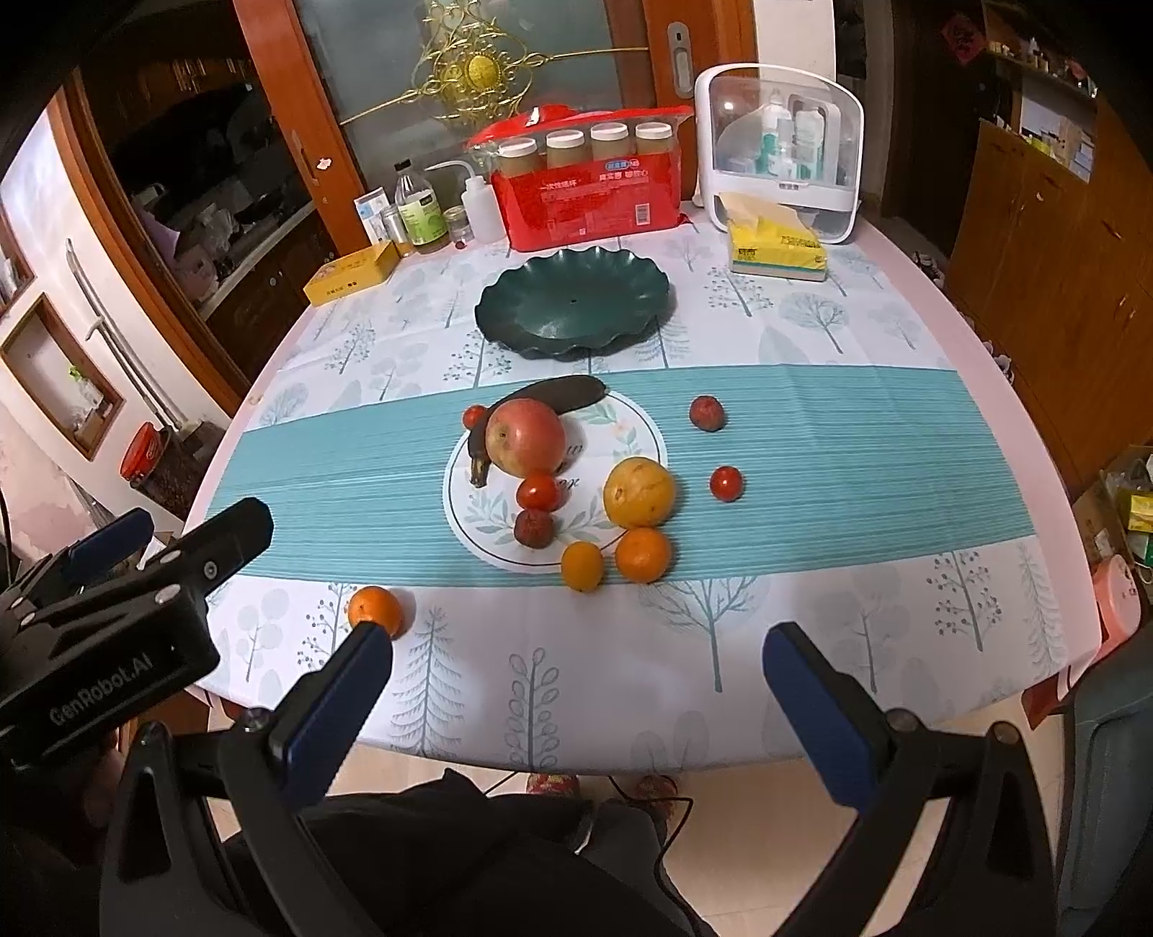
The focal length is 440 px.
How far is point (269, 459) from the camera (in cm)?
48.3
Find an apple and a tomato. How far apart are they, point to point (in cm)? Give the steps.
Apple: at (526, 434), depth ≈ 34.8 cm
Tomato: at (538, 492), depth ≈ 35.3 cm
Offset across the image ≈ 4.8 cm
Depth offset = 35.3 − 34.8 = 0.5 cm
Straight-line distance = √(offset across the image² + depth offset²) = √(4.8² + 0.5²) = 4.8 cm
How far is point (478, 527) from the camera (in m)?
0.375
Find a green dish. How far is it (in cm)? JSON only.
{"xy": [590, 298], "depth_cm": 52.6}
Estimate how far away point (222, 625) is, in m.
0.359
